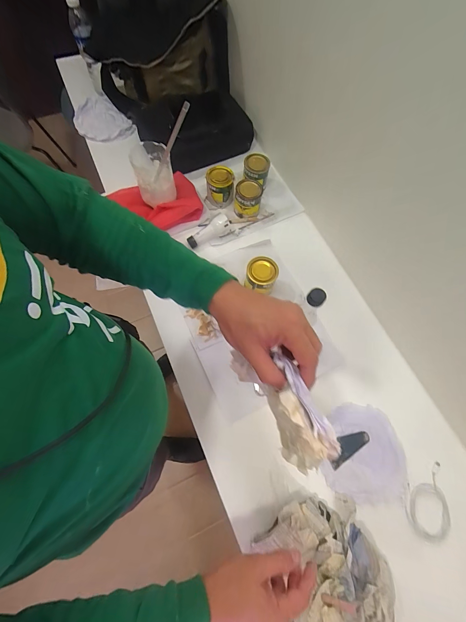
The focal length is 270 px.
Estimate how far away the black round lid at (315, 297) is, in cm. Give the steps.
Endpoints: (322, 289), (310, 306)
Actual span: about 3.6 cm
Apparent span = sqrt((322 - 310)^2 + (306 - 289)^2) = 21 px
Depth = focal length * actual span / apparent span = 270 * 3.6 / 21 = 46.3 cm
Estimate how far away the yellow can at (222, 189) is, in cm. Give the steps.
Endpoints: (219, 165), (219, 208)
Actual span: about 12.0 cm
Apparent span = 208 - 165 = 43 px
Depth = focal length * actual span / apparent span = 270 * 12.0 / 43 = 75.3 cm
